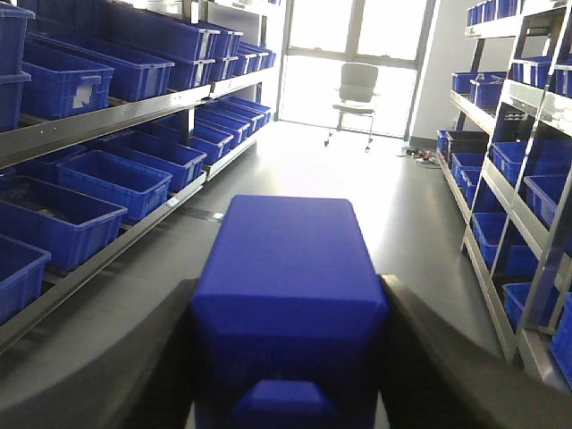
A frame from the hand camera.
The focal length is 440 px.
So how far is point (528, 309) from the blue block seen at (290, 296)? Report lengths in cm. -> 137.9 cm
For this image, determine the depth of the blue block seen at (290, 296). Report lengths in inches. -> 3.7 in
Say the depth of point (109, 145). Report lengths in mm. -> 2156 mm
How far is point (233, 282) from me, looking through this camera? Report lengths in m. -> 0.069 m
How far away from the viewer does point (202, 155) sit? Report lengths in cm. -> 260.7 cm
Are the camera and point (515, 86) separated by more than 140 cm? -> yes
